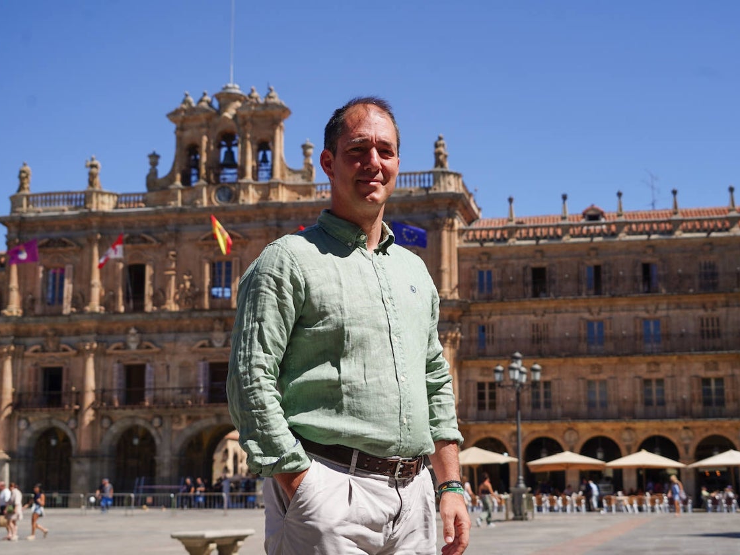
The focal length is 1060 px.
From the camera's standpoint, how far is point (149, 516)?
121 ft

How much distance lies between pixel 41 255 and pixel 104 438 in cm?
931

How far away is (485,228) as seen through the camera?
49.2 meters

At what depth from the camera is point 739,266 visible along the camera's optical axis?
154ft

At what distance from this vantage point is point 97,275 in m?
48.9

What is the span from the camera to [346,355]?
357 centimetres

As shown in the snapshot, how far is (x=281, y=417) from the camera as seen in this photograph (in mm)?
3302

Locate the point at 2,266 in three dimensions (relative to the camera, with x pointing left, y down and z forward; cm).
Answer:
(1882, -56, 5429)

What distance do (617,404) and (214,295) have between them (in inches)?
737

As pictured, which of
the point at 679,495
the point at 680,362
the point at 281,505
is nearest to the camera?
the point at 281,505

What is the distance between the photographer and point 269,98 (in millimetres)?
48996

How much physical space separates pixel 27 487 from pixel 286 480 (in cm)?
4759

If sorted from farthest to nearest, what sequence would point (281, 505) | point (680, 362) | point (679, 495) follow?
point (680, 362) → point (679, 495) → point (281, 505)

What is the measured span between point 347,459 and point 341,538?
0.86 feet

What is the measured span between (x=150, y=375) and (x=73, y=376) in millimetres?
3788

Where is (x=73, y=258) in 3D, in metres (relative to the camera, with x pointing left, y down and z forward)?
(13.84, -0.88, 49.52)

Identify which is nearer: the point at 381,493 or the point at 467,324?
the point at 381,493

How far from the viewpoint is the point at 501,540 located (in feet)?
69.4

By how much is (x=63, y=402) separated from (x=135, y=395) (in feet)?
10.6

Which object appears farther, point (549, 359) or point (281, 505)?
point (549, 359)

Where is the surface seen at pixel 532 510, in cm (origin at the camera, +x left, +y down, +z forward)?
(-488, 697, 3166)

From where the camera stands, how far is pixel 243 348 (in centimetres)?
340
